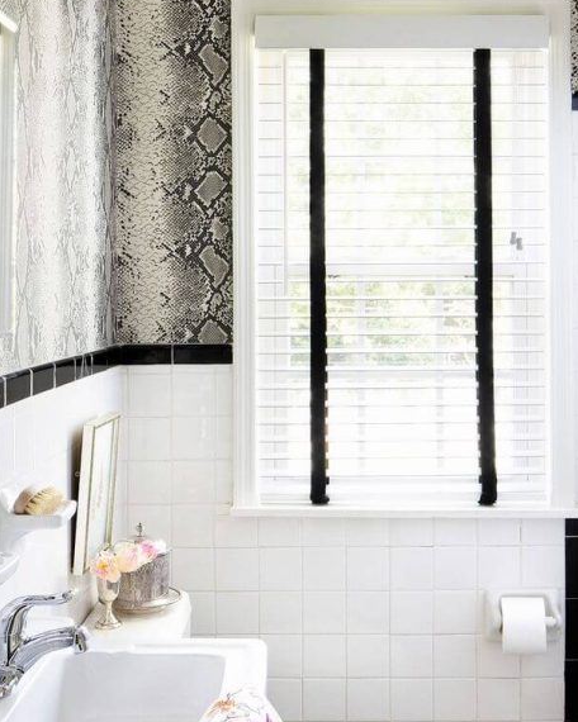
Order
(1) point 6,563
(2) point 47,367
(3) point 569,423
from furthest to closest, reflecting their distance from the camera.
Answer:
(3) point 569,423 → (2) point 47,367 → (1) point 6,563

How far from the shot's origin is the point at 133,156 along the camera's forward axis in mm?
3006

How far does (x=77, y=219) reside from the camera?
2.55 meters

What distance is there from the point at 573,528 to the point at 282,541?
79 cm

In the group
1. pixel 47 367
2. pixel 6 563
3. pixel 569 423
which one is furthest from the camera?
pixel 569 423

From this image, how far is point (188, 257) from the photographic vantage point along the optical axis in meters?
3.00

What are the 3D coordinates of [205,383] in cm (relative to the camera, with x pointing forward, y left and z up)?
(300, 22, -6)

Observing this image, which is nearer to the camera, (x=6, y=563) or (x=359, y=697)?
(x=6, y=563)

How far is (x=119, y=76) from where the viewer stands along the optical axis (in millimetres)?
3003

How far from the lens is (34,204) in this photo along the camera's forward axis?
7.13 feet

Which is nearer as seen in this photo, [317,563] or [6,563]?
[6,563]

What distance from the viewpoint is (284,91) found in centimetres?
301

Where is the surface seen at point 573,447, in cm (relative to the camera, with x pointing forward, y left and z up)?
(292, -76, -23)

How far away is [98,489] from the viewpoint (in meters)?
2.59

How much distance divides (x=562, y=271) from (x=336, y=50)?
0.84 m

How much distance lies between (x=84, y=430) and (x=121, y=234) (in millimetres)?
736

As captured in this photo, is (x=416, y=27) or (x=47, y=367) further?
(x=416, y=27)

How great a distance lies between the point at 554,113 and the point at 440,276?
52 centimetres

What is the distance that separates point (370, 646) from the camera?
2.94 meters

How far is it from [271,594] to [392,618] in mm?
334

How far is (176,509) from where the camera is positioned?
9.81 feet

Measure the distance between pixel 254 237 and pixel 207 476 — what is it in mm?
660

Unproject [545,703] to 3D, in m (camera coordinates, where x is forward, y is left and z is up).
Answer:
(2.92, -0.70, -0.93)
